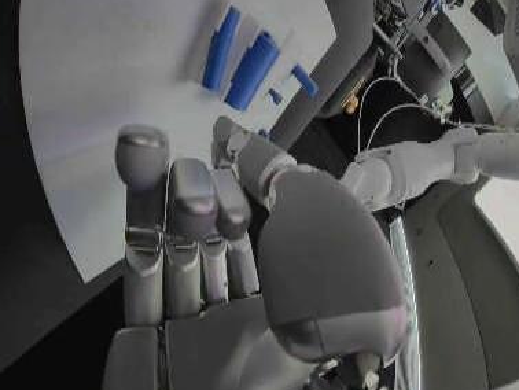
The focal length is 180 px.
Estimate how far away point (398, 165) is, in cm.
34.3
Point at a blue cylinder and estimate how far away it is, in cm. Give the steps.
Pixel: (257, 59)
Edges: (230, 106), (271, 37)
Apparent size = √((271 − 230)² + (106 − 37)²) = 80 px
Physical size ≈ 6.1 cm
Depth = focal length × physical size / apparent size = 180 × 6.1 / 80 = 13.7 cm
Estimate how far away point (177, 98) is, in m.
0.14
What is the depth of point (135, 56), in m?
0.09
